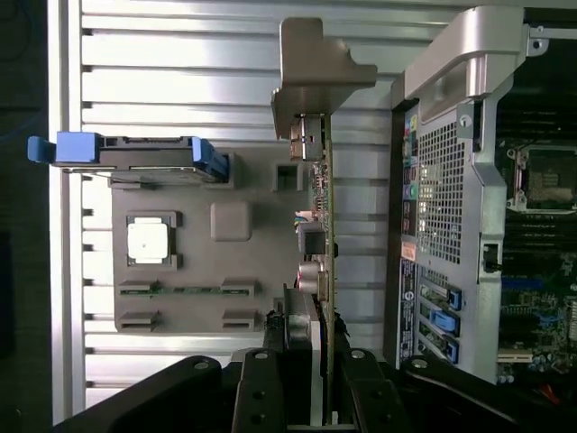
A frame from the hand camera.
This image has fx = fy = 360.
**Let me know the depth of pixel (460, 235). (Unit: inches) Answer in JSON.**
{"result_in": 10.5}

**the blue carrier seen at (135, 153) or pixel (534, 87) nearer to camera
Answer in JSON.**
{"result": "blue carrier seen at (135, 153)"}

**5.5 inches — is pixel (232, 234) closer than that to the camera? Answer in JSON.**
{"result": false}

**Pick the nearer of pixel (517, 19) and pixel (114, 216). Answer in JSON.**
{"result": "pixel (517, 19)"}

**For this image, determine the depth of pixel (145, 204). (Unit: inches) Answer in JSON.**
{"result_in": 15.4}

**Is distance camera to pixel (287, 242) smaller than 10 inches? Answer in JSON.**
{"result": false}

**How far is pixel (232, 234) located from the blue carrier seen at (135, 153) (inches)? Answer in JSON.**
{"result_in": 3.4}

